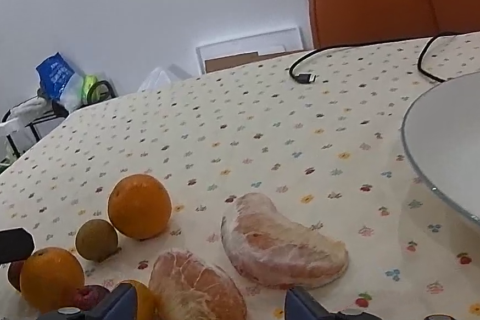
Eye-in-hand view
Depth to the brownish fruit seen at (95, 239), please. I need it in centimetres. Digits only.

24.5

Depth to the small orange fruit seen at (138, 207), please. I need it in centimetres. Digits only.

24.2

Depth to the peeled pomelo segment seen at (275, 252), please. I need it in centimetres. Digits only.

18.6

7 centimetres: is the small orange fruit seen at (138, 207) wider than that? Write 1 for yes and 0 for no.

0

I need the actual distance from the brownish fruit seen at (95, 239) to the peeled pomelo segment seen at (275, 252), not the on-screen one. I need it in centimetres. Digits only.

11.7

